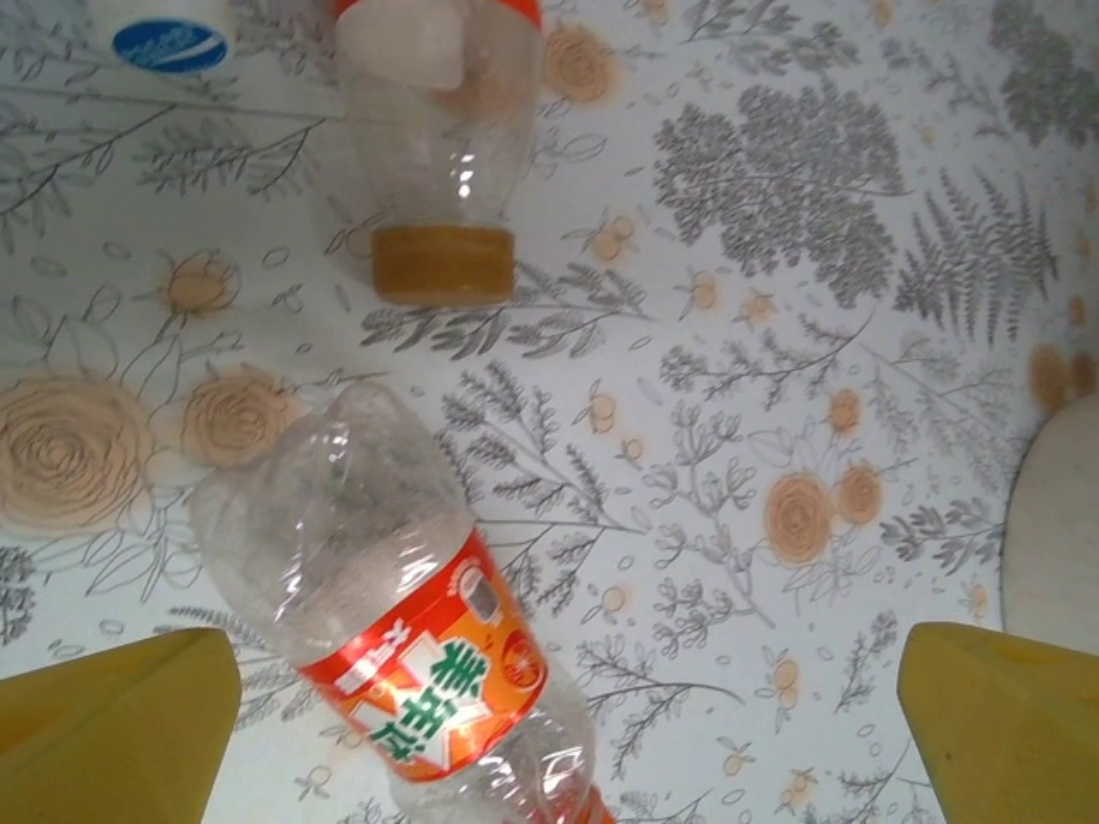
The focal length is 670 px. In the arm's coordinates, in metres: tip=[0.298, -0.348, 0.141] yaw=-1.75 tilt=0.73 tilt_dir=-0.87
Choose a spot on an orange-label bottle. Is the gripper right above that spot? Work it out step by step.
Orange-label bottle: at (404, 603)
Spot straight below the gripper: (420, 589)
Gap right in the picture ≈ -0.004 m
Gap up in the picture ≈ -0.003 m
Picture right, in the arm's axes = (cos(yaw), sin(yaw)) = (cos(-1.75), sin(-1.75)) = (-0.178, -0.984)
Picture up, in the arm's axes = (-sin(yaw), cos(yaw)) = (0.984, -0.178)
Move = gap right · picture right + gap up · picture up = -0.004 · (-0.178, -0.984) + (-0.003) · (0.984, -0.178) = (-0.002, 0.004) m
Goal = tip + move = (0.298, -0.348) + (-0.002, 0.004) = (0.296, -0.344) m
Length of the move = √((-0.002)² + 0.004²) = 0.004 m
Lined up (within 0.02 m)? 0.004 < 0.02, so yes
